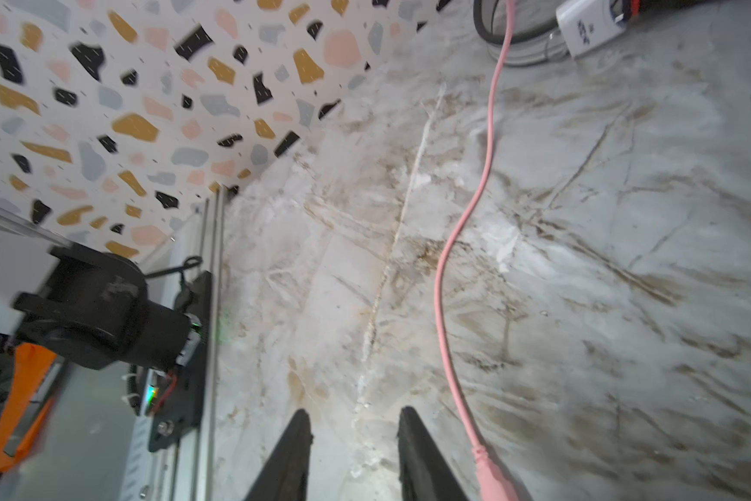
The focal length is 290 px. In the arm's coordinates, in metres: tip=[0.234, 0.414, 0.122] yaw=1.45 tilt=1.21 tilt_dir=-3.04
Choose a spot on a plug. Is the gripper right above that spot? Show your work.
Plug: at (496, 485)
Going straight down, the gripper lands at: (446, 458)
Error right in the image: about 0.025 m
Error up in the image: about -0.013 m
Image right, in the arm's axes = (cos(yaw), sin(yaw)) = (cos(1.45), sin(1.45)) = (0.121, 0.993)
Image up, in the arm's axes = (-sin(yaw), cos(yaw)) = (-0.993, 0.121)
Move = error right * image right + error up * image up = 0.025 * (0.121, 0.993) + (-0.013) * (-0.993, 0.121) = (0.016, 0.023) m
Target = tip + move = (0.234, 0.414) + (0.016, 0.023) = (0.250, 0.437) m
Distance to move = sqrt(0.016^2 + 0.023^2) = 0.028 m
Lined up (within 0.02 m)? 0.028 >= 0.02, so no
